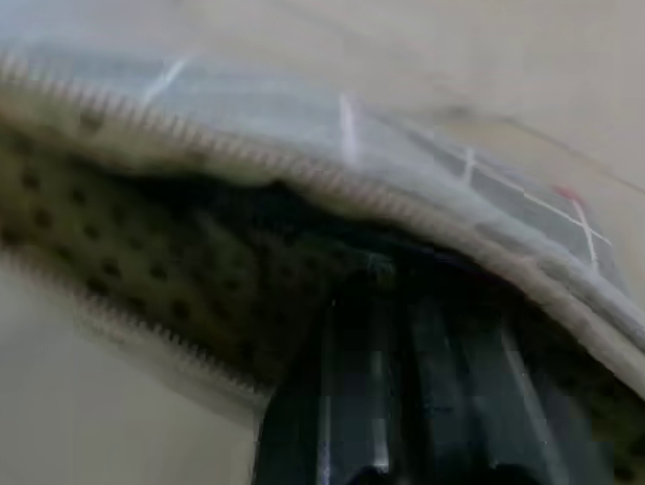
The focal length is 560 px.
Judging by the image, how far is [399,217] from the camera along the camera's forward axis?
0.07m

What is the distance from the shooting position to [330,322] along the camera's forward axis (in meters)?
0.07

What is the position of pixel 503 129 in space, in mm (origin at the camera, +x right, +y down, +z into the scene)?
(70, -44, 213)

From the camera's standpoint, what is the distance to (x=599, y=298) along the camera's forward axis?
0.07m

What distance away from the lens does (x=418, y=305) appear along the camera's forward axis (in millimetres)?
68

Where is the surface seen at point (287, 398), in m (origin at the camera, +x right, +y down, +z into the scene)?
(-0.004, 0.017, 0.062)

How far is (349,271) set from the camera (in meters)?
0.08

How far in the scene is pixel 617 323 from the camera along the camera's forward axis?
7.0 cm

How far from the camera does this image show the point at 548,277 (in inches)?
2.64

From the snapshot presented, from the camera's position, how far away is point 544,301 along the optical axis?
2.67 inches

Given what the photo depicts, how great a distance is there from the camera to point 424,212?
69mm

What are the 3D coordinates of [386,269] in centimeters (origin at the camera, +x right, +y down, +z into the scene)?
(0.9, 0.4, 7.5)
